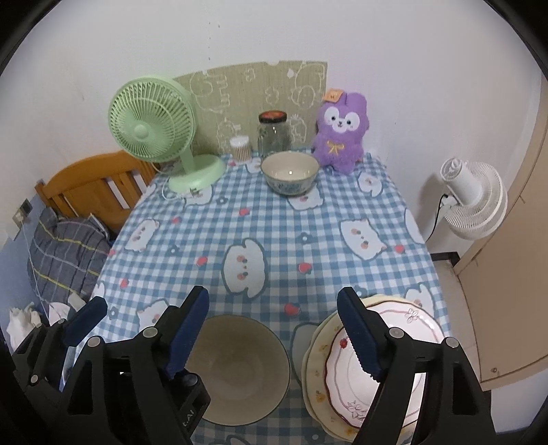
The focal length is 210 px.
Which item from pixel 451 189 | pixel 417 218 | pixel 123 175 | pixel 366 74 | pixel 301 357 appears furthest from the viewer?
pixel 417 218

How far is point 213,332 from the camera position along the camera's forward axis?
210mm

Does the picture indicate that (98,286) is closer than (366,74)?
Yes

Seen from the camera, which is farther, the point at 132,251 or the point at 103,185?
the point at 103,185

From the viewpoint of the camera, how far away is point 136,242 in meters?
0.404

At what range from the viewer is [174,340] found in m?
0.070

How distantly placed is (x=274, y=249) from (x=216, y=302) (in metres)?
0.137

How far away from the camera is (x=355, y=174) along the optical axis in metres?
0.500

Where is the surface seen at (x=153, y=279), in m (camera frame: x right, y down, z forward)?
(-0.225, 0.083, 0.348)

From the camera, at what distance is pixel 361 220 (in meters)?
0.408

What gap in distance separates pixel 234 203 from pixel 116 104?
35.6 centimetres

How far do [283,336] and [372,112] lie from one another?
1.987ft

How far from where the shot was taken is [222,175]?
54.0 centimetres

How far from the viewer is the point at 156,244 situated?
40.4 centimetres

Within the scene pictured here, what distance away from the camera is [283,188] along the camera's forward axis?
41.6cm

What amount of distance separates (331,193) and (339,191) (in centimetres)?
2.7

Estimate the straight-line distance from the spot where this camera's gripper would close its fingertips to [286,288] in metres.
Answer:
0.204

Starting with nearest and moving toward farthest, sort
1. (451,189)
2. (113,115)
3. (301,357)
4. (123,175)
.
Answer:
(301,357) → (113,115) → (451,189) → (123,175)

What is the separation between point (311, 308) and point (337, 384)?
0.127 meters

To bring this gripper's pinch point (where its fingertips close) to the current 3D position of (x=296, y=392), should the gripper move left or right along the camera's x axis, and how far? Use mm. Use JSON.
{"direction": "right", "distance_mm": 30}

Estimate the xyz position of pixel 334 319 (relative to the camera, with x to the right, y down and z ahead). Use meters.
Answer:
(0.079, 0.108, 0.248)

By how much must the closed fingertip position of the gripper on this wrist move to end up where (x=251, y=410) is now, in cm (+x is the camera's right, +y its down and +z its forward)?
(-2.3, 14.3, 3.0)

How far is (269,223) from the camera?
0.417m

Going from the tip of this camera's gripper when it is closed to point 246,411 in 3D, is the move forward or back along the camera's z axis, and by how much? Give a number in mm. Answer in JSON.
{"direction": "forward", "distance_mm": 29}

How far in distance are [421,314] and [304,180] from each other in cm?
30.8

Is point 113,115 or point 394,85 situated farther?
point 394,85

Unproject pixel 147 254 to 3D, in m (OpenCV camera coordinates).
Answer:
(-0.264, 0.041, 0.388)
